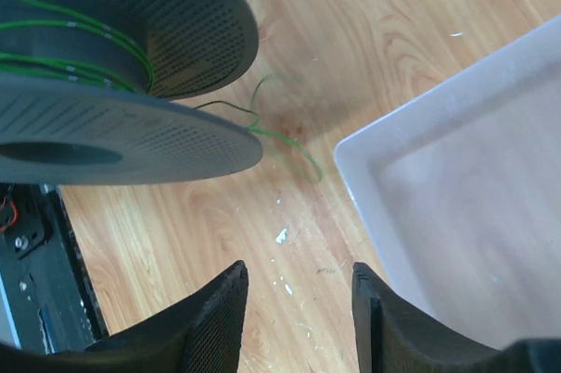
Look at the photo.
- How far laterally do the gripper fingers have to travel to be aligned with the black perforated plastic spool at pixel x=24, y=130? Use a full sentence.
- To be in line with the black perforated plastic spool at pixel x=24, y=130, the fingertips should slide 9.9cm left.
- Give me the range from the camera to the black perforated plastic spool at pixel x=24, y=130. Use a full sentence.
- The estimated depth of the black perforated plastic spool at pixel x=24, y=130 from the camera is 14.1cm.
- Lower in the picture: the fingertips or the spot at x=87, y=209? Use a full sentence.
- In the picture, the fingertips appear lower than the spot at x=87, y=209.
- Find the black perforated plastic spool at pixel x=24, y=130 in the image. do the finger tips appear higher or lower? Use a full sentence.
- The finger tips are lower in the image.
